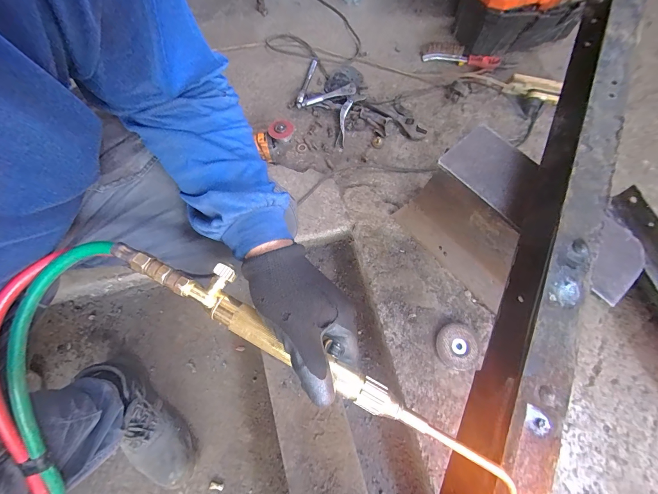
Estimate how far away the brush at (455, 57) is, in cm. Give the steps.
Edges: (420, 49), (501, 60)
True size across the view ~ 26.2 cm
Size in the image = sqrt((501 - 420)**2 + (60 - 49)**2) = 82 px
Focal length ~ 300 px
Distance = focal length * true size / size in the image = 300 * 26.2 / 82 = 95.9 cm
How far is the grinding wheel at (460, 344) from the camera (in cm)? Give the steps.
Edges: (457, 322), (458, 371)
True size across the view ~ 10.1 cm
Size in the image = sqrt((458 - 457)**2 + (371 - 322)**2) = 49 px
Distance = focal length * true size / size in the image = 300 * 10.1 / 49 = 61.8 cm
